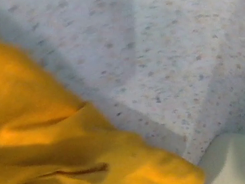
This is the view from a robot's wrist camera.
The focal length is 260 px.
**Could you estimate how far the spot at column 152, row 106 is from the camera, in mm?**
172 mm

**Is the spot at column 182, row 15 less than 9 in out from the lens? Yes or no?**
yes

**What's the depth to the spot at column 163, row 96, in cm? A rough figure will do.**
18 cm

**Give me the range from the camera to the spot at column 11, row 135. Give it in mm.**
102 mm

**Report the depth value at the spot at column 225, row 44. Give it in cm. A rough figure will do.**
22 cm

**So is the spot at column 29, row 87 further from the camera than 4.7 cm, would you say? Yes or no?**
yes

